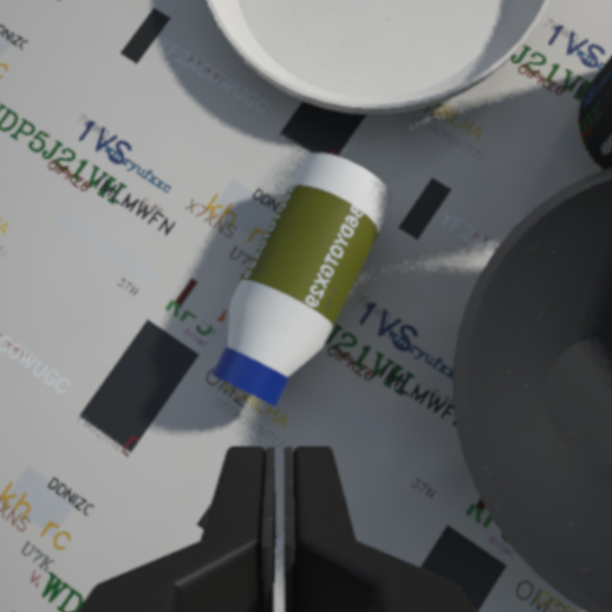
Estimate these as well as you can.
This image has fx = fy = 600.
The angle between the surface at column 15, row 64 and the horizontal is 0°.
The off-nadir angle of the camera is 12°.
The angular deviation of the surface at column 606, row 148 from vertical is 0°.
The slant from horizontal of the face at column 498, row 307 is 54°.
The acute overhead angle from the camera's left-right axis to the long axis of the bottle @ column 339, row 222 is 64°.
